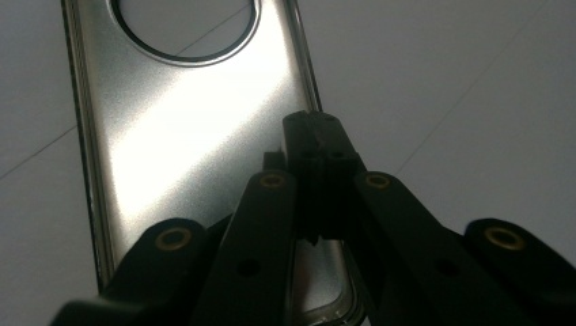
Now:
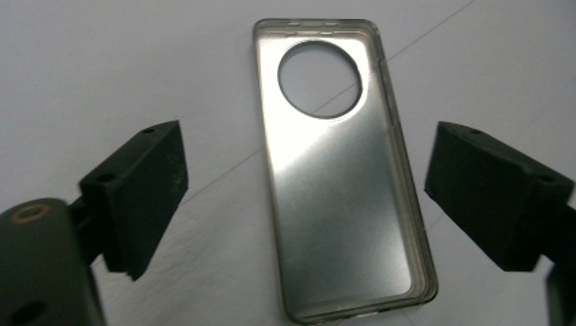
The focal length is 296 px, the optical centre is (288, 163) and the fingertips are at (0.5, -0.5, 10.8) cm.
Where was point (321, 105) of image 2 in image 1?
[192, 41]
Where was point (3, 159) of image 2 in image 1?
out of view
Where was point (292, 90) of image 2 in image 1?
[142, 21]
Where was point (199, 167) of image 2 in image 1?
out of view
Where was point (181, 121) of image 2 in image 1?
out of view
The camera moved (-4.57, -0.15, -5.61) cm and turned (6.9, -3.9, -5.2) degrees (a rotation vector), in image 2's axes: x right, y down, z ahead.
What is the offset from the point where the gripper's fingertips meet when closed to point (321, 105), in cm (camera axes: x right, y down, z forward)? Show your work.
Match in image 1: (192, 41)
Lens distortion: small
With the camera's turn undone = (192, 41) rotated by (-6.9, 3.9, 5.2) degrees = (226, 76)
Shift in x = 226 - 321 = -95 px
Pixels from centre = 226 - 288 = -62 px
Depth = (focal length * move right - pixels from centre * move ahead) / shift = (296 * (-4.57) - (-62) * (-5.61)) / (-95) = (-1352.72 - 347.82) / (-95) = -1700.54 / (-95) = 17.9 cm
Right of the camera = (x - centre x) * depth / focal length = (321 - 288) * 17.9 / 296 = 2.0 cm
Down from the camera = (y - centre y) * depth / focal length = (105 - 163) * 17.9 / 296 = -3.5 cm
From the fingertips = (right, down, depth) - fingertips = (2.0, -3.5, 17.9) - (0.5, -0.5, 10.8) = (1.5, -3.0, 7.1) cm
Between the fingers? no
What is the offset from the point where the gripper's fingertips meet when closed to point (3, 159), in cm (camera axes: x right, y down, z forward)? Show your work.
Match in image 1: out of view, so can't triangulate
Depth by eye ≈ 14.1 cm
Right of the camera = (x - centre x) * depth / focal length = (3 - 288) * 14.1 / 296 = -13.6 cm
Down from the camera = (y - centre y) * depth / focal length = (159 - 163) * 14.1 / 296 = -0.2 cm
From the fingertips = (right, down, depth) - fingertips = (-13.6, -0.2, 14.1) - (0.5, -0.5, 10.8) = (-14.1, 0.3, 3.3) cm
Between the fingers? no
